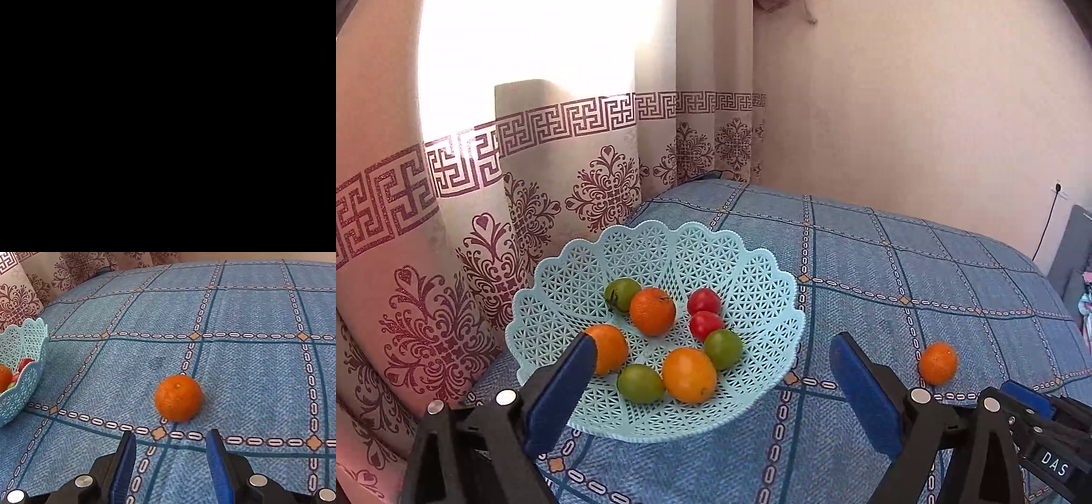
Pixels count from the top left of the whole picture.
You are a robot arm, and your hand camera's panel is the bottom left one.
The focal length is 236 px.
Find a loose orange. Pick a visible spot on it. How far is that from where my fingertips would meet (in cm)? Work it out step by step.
Where the fingertips would meet: pixel (173, 441), depth ~ 12.9 cm
Loose orange: pixel (179, 397), depth ~ 17.9 cm
Ahead = object depth - fingertip depth = 17.9 - 12.9 = 5.0 cm
Right of the fingertips ~ 0.5 cm
Down from the fingertips ~ -2.0 cm
Total distance = sqrt(ahead**2 + right**2 + down**2) = sqrt(5.0**2 + 0.5**2 + (-2.0)**2) = 5.4 cm
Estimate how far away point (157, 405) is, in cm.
18.9
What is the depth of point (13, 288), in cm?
39.9
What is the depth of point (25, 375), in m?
0.21
